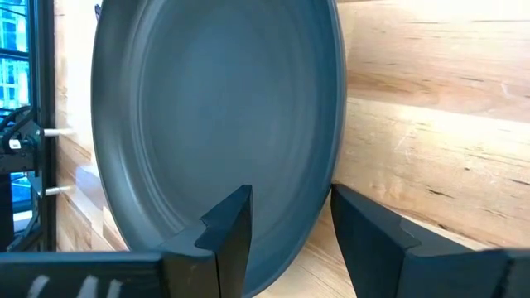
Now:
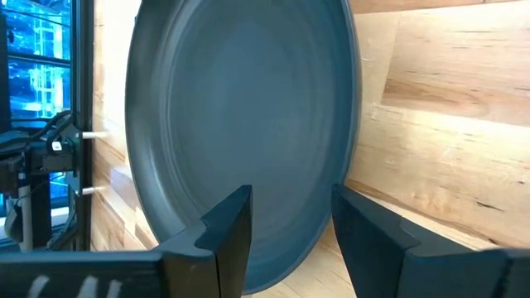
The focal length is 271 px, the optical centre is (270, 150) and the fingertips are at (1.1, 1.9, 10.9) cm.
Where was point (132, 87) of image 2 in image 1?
[99, 82]
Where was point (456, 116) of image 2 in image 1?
[410, 106]
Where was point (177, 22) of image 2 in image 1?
[147, 12]
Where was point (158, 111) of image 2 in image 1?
[128, 109]
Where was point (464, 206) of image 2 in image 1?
[418, 194]
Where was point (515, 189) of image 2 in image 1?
[462, 176]
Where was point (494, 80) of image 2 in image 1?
[443, 70]
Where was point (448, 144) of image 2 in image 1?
[403, 133]
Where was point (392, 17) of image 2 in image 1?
[350, 9]
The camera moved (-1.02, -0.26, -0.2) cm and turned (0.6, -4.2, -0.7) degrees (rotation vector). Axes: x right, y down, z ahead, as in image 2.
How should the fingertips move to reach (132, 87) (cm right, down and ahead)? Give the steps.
Match in image 1: (99, 82)
Lens distortion: small
With the camera's turn undone = (99, 82) rotated by (-0.6, 4.2, 0.7) degrees = (127, 86)
Parallax in x = 127 - 132 = -5 px, too small to triangulate
Depth ~ 26.0 cm
Right of the camera ~ -13.4 cm
Down from the camera ~ -6.1 cm
Offset = (right, down, depth) - fingertips = (-13.4, -6.1, 26.0) - (1.1, 1.9, 10.9) = (-14.5, -8.0, 15.1) cm
Between the fingers? no
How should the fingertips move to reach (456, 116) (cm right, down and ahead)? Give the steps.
Match in image 1: (410, 106)
Lens distortion: small
With the camera's turn undone = (410, 106) rotated by (-0.6, 4.2, 0.7) degrees = (436, 109)
Parallax in x = 436 - 456 = -20 px
Pixels from centre = 436 - 270 = 166 px
Depth = (focal length * move right - pixels from centre * move ahead) / parallax = (271 * (-1.02) - 166 * (-0.2)) / (-20) = (-276.42 - (-33.2)) / (-20) = -243.22 / (-20) = 12.2 cm
Right of the camera = (x - centre x) * depth / focal length = (456 - 270) * 12.2 / 271 = 8.4 cm
Down from the camera = (y - centre y) * depth / focal length = (116 - 150) * 12.2 / 271 = -1.5 cm
Offset = (right, down, depth) - fingertips = (8.4, -1.5, 12.2) - (1.1, 1.9, 10.9) = (7.3, -3.4, 1.3) cm
Between the fingers? no
